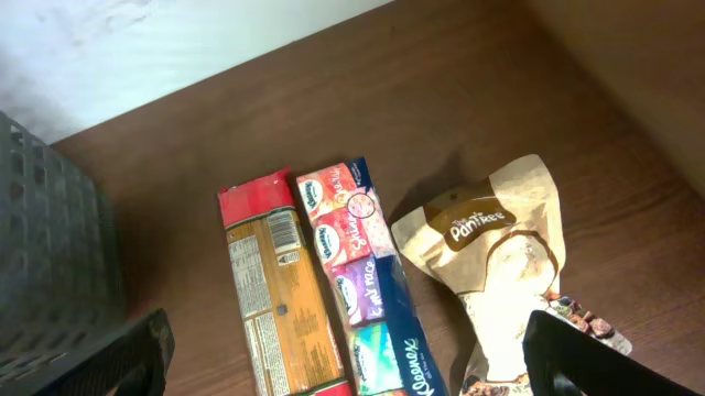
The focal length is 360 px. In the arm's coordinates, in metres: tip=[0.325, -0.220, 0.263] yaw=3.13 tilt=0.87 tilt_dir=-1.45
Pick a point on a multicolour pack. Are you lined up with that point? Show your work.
Multicolour pack: pixel (394, 367)
Spot straight below the gripper: (389, 351)
Gap right in the picture: about 0.003 m
Gap up in the picture: about -0.012 m
Picture right, in the arm's axes = (cos(yaw), sin(yaw)) = (cos(3.13), sin(3.13)) = (-1.000, 0.012)
Picture up, in the arm's axes = (-sin(yaw), cos(yaw)) = (-0.012, -1.000)
Move = gap right * picture right + gap up * picture up = 0.003 * (-1.000, 0.012) + (-0.012) * (-0.012, -1.000) = (-0.003, 0.012) m
Goal = tip + move = (0.325, -0.220) + (-0.003, 0.012) = (0.322, -0.208) m
Distance to move = sqrt((-0.003)^2 + 0.012^2) = 0.012 m
Lined up (within 0.02 m)? 0.012 < 0.02, so yes
